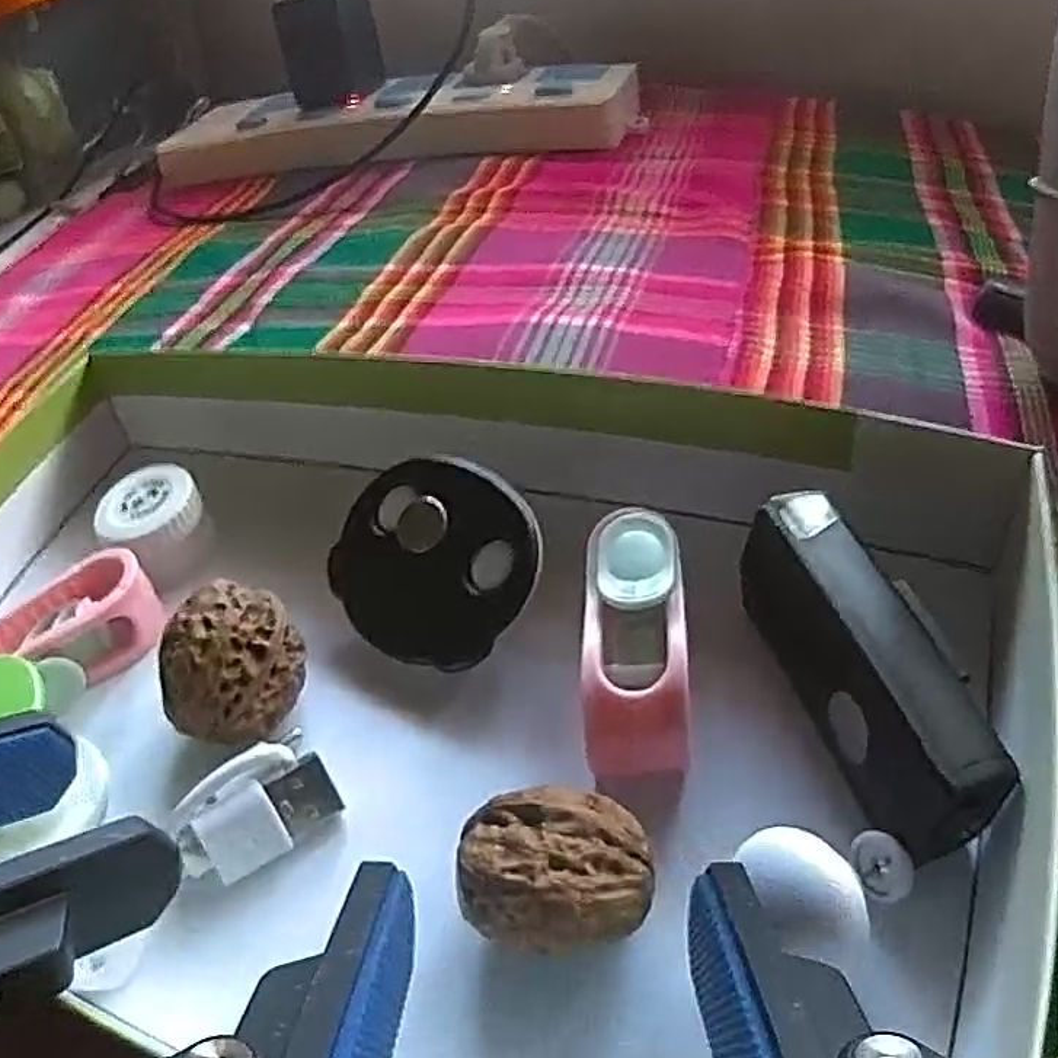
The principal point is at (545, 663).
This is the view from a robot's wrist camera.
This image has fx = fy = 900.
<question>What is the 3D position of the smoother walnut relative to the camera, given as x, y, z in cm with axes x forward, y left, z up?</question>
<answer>[12.6, -0.2, -2.8]</answer>
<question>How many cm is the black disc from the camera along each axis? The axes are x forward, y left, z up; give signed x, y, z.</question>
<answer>[17.4, 2.0, 2.0]</answer>
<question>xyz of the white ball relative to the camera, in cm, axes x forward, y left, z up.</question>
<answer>[12.4, -3.9, -3.3]</answer>
